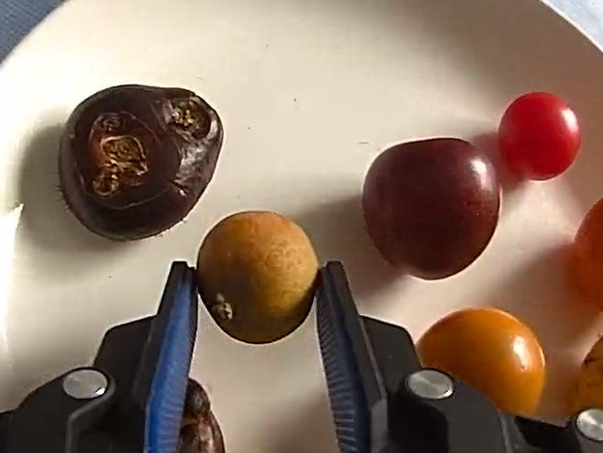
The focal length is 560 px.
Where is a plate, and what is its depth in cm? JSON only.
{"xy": [318, 17], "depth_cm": 19.6}
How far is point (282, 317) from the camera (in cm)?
11.0
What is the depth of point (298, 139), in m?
0.180
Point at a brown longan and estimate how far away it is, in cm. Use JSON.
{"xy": [259, 276], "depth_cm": 10.9}
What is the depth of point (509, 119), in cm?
17.6
